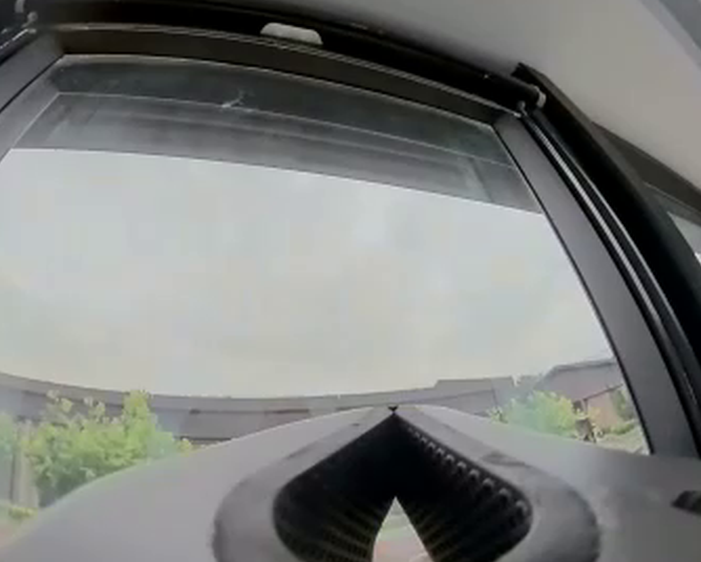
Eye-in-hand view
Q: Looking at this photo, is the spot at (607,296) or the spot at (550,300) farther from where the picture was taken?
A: spot at (550,300)
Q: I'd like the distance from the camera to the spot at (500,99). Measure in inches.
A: 17.3
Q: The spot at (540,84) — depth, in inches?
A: 18.1
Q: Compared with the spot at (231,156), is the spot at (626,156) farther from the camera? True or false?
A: true
